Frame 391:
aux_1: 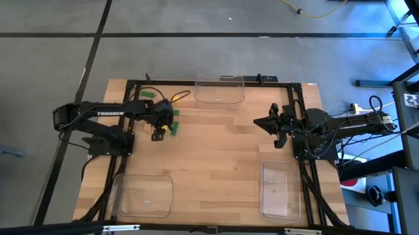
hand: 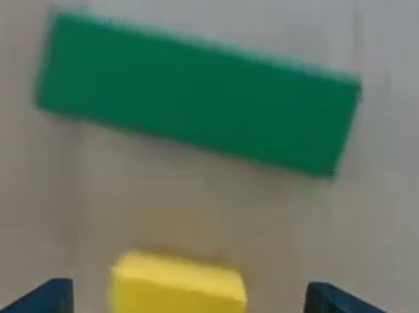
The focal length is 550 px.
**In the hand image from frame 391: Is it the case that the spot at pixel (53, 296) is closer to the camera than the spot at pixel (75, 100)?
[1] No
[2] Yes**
[2] Yes

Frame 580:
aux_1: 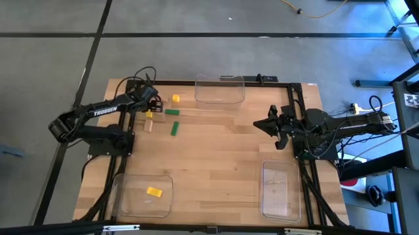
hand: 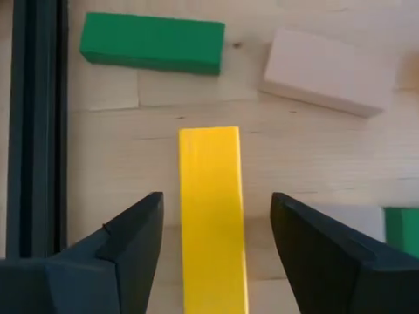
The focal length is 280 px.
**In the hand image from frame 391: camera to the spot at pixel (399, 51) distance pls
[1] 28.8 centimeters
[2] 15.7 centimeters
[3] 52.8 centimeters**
[2] 15.7 centimeters

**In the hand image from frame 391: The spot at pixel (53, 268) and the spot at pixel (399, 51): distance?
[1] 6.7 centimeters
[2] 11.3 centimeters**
[2] 11.3 centimeters

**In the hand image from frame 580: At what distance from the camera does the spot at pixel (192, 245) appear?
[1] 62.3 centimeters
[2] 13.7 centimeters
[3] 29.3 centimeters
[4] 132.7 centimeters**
[2] 13.7 centimeters

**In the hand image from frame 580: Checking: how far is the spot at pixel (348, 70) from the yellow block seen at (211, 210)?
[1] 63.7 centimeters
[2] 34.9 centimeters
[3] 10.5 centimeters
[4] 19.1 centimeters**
[3] 10.5 centimeters

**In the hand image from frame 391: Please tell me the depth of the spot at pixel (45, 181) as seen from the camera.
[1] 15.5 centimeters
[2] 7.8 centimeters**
[1] 15.5 centimeters

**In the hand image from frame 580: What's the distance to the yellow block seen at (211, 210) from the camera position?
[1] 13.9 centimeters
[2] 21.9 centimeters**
[1] 13.9 centimeters

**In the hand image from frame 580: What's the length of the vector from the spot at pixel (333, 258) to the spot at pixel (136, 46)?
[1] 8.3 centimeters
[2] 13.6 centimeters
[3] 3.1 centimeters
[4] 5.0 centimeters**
[2] 13.6 centimeters

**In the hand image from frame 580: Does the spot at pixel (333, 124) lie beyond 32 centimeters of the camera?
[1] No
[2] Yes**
[1] No

